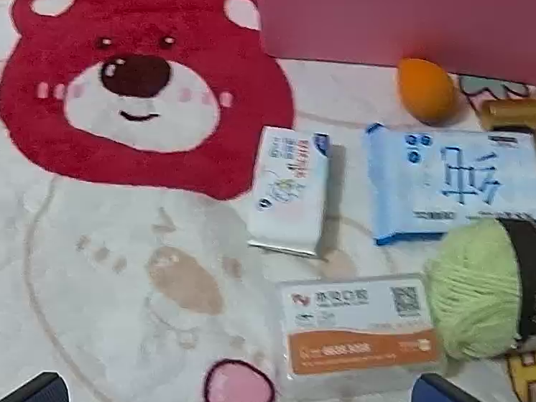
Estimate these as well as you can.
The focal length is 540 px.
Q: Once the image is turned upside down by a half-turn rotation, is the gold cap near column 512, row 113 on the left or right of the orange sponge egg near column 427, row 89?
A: left
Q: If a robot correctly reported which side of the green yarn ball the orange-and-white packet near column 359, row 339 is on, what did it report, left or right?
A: left
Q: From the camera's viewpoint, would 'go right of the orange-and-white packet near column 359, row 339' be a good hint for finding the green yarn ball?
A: yes
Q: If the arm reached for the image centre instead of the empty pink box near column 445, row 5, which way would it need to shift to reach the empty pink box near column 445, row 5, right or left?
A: right
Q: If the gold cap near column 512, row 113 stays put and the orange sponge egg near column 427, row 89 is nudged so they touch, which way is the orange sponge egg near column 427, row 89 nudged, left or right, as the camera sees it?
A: right
